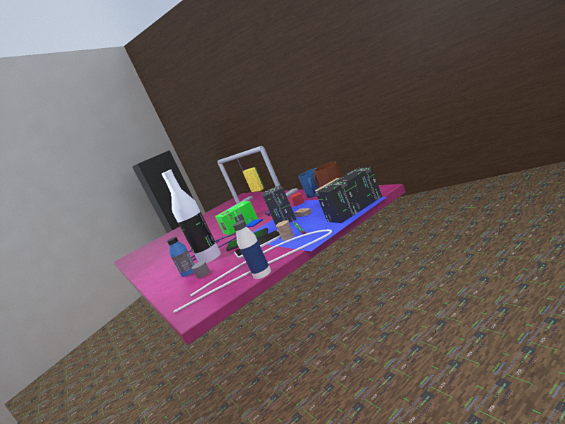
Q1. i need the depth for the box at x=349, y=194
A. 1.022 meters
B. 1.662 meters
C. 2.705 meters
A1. A

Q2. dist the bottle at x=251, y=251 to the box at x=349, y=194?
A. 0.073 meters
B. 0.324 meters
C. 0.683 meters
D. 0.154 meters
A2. B

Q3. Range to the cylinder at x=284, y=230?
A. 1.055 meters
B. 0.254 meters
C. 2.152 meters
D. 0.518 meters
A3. A

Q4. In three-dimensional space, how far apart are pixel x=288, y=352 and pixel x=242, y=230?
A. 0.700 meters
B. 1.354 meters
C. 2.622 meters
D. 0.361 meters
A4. B

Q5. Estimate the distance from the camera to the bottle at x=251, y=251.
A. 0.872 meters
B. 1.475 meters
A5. A

